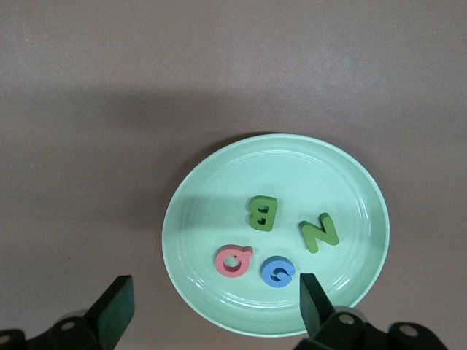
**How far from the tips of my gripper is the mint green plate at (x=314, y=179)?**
0.131 m

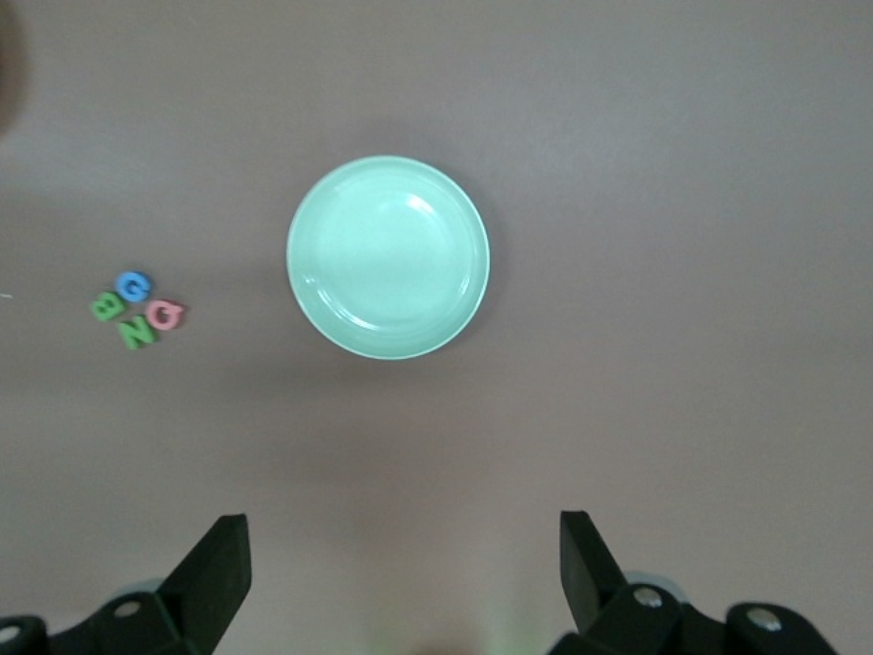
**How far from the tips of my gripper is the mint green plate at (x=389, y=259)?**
0.397 m

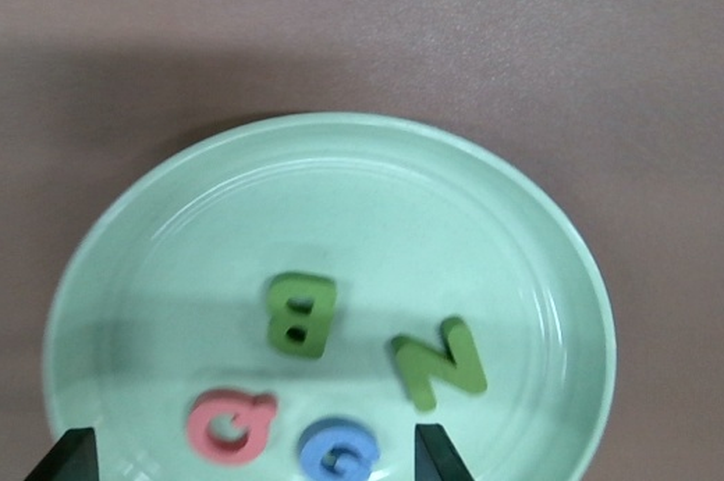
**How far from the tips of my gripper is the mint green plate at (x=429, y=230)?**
0.090 m

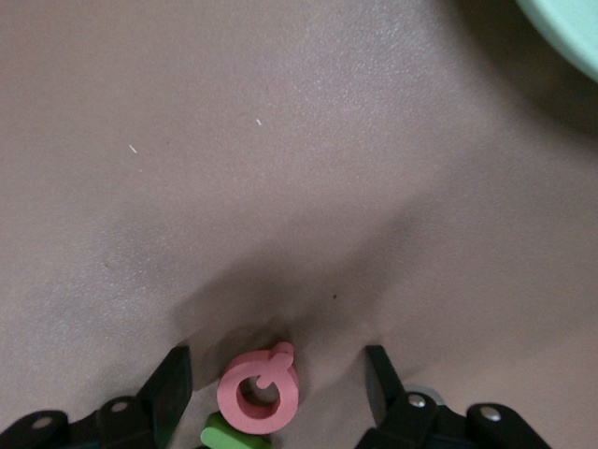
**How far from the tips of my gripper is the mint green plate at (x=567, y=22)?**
0.159 m

